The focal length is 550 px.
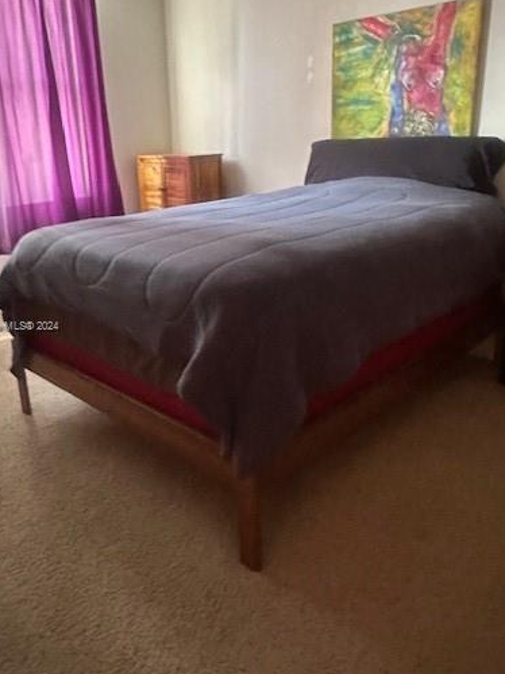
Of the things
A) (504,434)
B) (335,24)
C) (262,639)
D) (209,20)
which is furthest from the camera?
(209,20)

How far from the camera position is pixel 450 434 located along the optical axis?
7.05ft

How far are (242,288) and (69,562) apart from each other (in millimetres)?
915

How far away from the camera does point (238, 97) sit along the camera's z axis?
12.0 feet

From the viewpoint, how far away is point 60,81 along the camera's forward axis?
3.36m

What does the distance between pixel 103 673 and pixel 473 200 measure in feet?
7.13

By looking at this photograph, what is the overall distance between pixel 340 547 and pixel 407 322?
75 centimetres

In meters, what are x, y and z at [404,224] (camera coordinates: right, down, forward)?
(0.54, -0.40, 1.97)

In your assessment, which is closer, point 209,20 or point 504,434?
point 504,434

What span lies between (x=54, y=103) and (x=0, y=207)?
731 mm

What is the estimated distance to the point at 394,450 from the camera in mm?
2049

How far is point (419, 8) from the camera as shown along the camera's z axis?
2.70 meters

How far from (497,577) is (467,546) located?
0.40 feet

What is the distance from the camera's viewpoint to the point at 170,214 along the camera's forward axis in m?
2.21

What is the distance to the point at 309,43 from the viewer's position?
319 centimetres

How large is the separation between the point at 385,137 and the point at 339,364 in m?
1.86

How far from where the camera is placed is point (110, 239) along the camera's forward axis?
1.77m

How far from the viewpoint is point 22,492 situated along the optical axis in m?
1.83

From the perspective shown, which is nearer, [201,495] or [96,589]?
[96,589]

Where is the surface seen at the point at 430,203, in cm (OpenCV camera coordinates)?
(74, -56, 232)

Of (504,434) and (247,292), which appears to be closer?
(247,292)

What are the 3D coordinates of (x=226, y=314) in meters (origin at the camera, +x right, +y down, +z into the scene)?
(-0.06, -0.06, 1.33)

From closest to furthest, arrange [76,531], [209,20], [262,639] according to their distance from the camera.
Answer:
[262,639] → [76,531] → [209,20]
